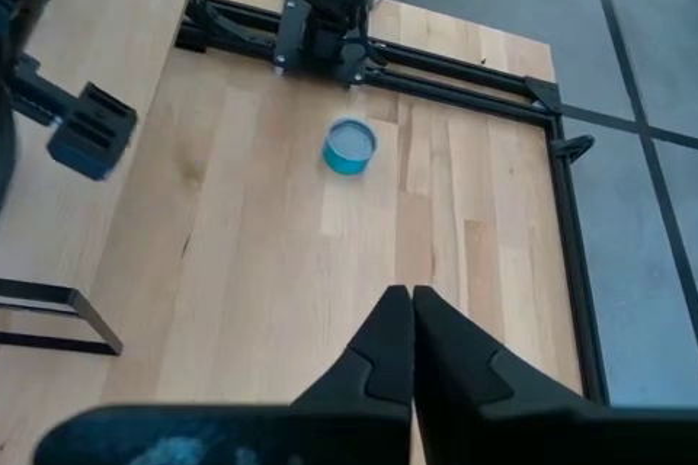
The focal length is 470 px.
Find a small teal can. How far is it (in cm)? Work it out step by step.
Position in the image: (349, 147)
Endpoints: (336, 172), (361, 121)
Size in the image = √((361 - 336)² + (172 - 121)²) = 57 px
True size ≈ 7.4 cm
Depth = focal length · true size / size in the image = 470 · 7.4 / 57 = 61.0 cm
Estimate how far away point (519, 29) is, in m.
2.291
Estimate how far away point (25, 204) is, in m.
0.338
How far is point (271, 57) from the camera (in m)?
0.640
